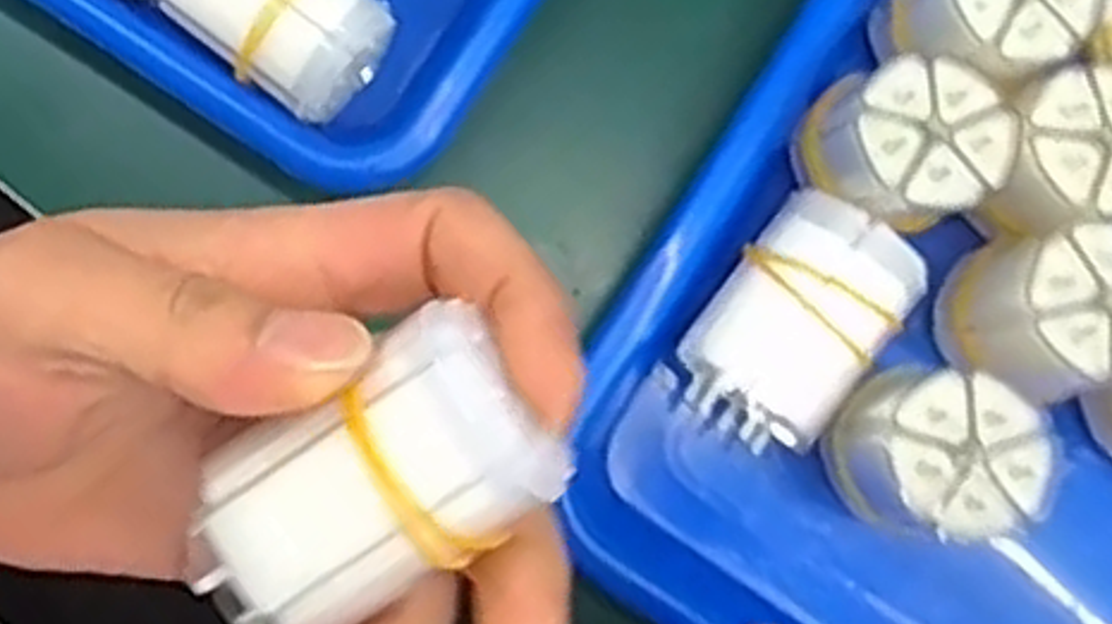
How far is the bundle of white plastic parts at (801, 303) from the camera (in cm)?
35.8
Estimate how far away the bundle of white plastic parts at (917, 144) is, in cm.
34.3
